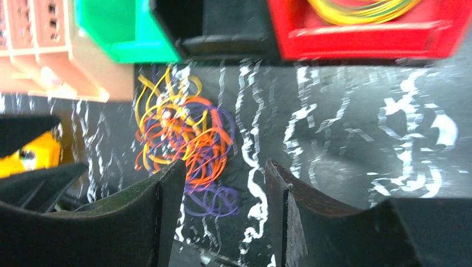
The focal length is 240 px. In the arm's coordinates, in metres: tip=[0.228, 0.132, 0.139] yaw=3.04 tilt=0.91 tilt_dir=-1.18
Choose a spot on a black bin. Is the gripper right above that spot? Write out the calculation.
Black bin: pixel (215, 29)
Where the gripper would land: (288, 141)
Gap right in the picture ≈ -0.087 m
Gap up in the picture ≈ 0.127 m
Picture right, in the arm's axes = (cos(yaw), sin(yaw)) = (cos(3.04), sin(3.04)) = (-0.995, 0.101)
Picture up, in the arm's axes = (-sin(yaw), cos(yaw)) = (-0.101, -0.995)
Move = gap right · picture right + gap up · picture up = -0.087 · (-0.995, 0.101) + 0.127 · (-0.101, -0.995) = (0.074, -0.135) m
Target = tip + move = (0.228, 0.132) + (0.074, -0.135) = (0.302, -0.003) m
Distance to move = √(0.074² + (-0.135)²) = 0.154 m
Lined up (within 0.02 m)? 0.154 ≥ 0.02, so no
